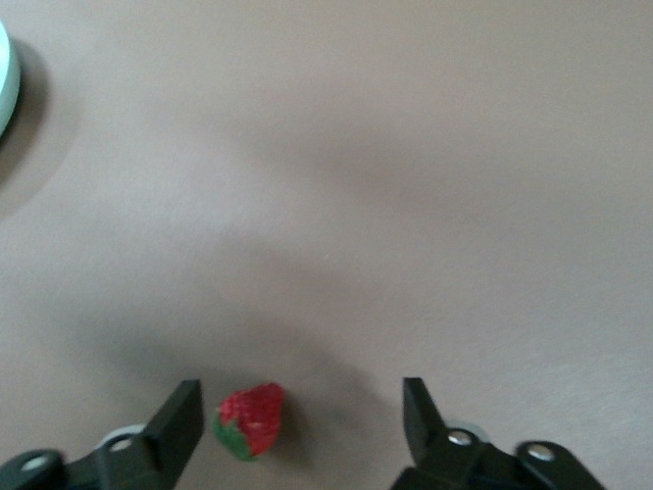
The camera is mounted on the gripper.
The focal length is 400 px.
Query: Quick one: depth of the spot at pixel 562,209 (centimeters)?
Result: 21.4 centimeters.
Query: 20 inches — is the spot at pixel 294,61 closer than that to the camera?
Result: yep
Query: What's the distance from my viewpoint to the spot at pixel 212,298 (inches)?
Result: Roughly 9.1 inches.
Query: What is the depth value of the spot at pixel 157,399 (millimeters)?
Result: 217 millimeters.
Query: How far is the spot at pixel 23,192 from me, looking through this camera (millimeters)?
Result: 280 millimeters.
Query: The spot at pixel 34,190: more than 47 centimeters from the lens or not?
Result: nope
